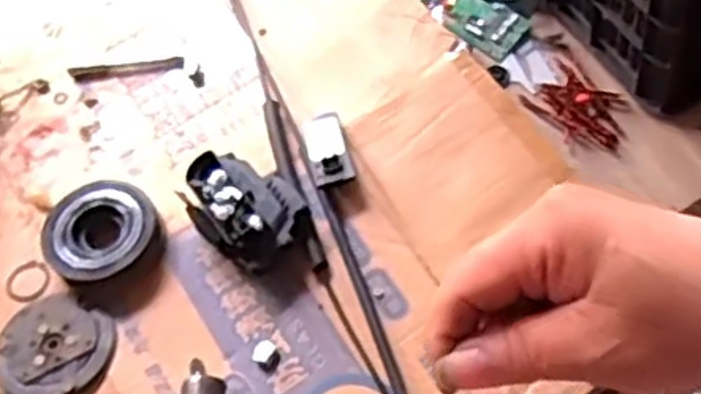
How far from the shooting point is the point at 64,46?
1.057 m

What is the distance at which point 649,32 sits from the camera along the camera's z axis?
80.2 cm

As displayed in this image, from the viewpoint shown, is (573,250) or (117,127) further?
(117,127)

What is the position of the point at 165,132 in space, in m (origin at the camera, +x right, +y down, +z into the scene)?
(-0.191, -0.070, 0.982)

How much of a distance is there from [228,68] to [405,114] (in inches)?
8.49

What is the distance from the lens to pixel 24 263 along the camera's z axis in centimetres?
93.5

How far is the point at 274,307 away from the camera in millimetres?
857

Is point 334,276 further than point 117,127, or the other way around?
point 117,127

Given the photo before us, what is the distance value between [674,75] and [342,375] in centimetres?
42.1

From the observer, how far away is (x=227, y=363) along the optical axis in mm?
838

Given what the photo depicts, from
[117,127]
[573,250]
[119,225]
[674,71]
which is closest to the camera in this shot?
[573,250]

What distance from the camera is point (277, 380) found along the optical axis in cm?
82.3

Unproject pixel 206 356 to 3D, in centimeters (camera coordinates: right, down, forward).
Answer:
(-12.7, 14.5, 84.7)

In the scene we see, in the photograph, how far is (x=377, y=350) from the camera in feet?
2.657

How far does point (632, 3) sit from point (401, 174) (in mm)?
281

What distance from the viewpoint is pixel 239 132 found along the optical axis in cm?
95.3

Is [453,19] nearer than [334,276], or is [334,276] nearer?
[334,276]

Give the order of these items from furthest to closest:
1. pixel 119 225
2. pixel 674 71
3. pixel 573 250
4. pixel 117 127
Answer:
pixel 117 127 > pixel 119 225 > pixel 674 71 > pixel 573 250

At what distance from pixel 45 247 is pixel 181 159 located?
152 mm

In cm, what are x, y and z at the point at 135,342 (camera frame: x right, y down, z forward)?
(-19.3, 13.3, 86.6)

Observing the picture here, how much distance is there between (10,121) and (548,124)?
577mm

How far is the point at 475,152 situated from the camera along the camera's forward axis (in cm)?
87.0

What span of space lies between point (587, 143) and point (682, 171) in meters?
0.101
